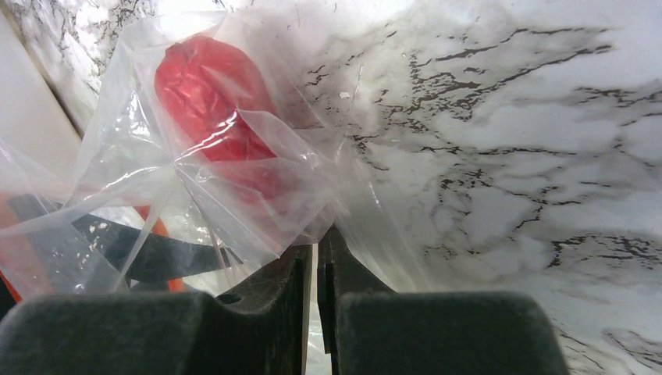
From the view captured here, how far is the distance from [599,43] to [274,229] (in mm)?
109

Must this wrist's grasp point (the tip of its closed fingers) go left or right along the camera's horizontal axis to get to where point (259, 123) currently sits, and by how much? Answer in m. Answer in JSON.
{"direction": "left", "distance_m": 0.020}

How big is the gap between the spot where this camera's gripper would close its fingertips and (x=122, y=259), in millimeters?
113

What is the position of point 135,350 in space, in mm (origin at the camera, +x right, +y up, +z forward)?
(-18, -14, 30)

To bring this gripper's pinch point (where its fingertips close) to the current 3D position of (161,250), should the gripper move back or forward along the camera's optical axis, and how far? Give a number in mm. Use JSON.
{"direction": "forward", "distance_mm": 37}

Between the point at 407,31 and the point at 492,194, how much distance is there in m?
0.05

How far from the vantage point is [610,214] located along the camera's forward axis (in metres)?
0.08

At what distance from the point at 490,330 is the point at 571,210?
0.07m

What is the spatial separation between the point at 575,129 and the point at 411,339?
2.55 inches

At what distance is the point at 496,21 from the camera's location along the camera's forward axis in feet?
0.22

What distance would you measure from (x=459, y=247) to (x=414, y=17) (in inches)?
2.77

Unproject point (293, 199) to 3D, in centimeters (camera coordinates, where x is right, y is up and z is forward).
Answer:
(-1.5, -0.4, 13.1)

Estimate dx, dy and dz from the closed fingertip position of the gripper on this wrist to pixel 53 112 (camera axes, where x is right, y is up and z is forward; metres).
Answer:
(-0.242, 0.087, 0.148)

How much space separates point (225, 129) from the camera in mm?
119

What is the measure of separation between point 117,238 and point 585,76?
0.20 m

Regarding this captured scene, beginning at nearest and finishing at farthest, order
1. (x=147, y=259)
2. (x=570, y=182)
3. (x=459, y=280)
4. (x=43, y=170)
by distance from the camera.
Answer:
(x=570, y=182) < (x=459, y=280) < (x=147, y=259) < (x=43, y=170)

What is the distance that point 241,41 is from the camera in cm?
11.6

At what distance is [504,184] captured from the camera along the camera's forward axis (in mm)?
88

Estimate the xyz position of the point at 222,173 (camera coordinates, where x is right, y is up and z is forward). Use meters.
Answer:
(-0.042, 0.006, 0.129)

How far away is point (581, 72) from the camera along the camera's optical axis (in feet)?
0.21

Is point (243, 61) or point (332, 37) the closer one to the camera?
point (332, 37)

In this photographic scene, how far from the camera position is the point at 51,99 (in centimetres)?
29.3

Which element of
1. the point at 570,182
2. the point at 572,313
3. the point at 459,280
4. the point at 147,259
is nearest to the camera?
the point at 570,182

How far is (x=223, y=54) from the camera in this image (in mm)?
115

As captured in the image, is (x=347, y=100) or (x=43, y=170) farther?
(x=43, y=170)

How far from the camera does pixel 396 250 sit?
13.1 centimetres

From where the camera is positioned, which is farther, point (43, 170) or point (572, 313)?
point (43, 170)
